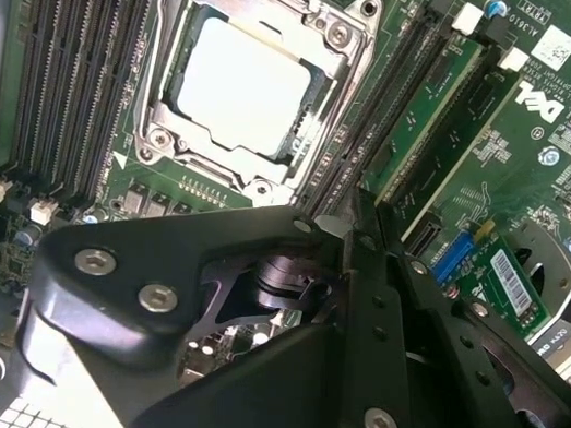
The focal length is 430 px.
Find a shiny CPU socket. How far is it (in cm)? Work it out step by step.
Position in the image: (256, 82)
Edge pixels: (167, 53), (344, 109)
Apparent size = sqrt((344 - 167)^2 + (109 - 53)^2) = 186 px
Physical size: about 7.0 cm
Depth = focal length * physical size / apparent size = 430 * 7.0 / 186 = 16.2 cm
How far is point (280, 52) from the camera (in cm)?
15.7
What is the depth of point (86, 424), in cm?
7.1
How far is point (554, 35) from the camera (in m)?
0.156
